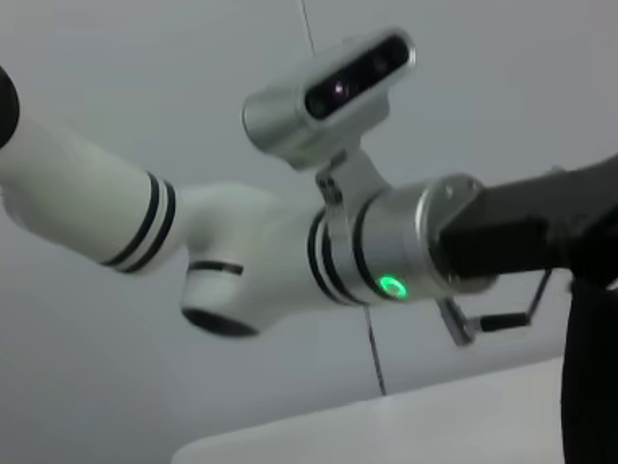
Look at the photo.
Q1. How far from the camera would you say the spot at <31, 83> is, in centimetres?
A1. 80.0 centimetres

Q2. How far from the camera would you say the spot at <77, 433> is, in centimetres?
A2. 86.7 centimetres

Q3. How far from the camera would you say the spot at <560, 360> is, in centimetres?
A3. 87.0 centimetres

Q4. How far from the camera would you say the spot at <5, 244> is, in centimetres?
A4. 83.2 centimetres

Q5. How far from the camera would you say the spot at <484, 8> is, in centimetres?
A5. 81.7 centimetres

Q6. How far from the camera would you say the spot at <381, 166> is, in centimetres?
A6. 83.5 centimetres

